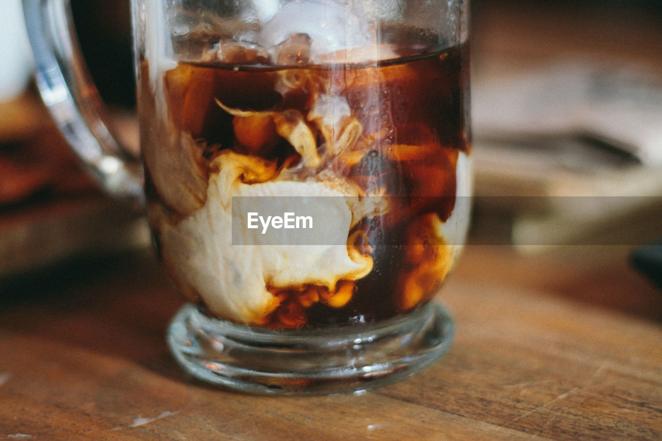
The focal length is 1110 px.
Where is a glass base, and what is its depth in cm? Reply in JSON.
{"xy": [309, 352], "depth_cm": 27.3}
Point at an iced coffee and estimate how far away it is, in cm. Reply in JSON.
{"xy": [306, 151], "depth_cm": 25.6}
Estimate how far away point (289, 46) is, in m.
0.253
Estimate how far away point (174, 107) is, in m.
0.267
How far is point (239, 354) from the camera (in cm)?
27.9
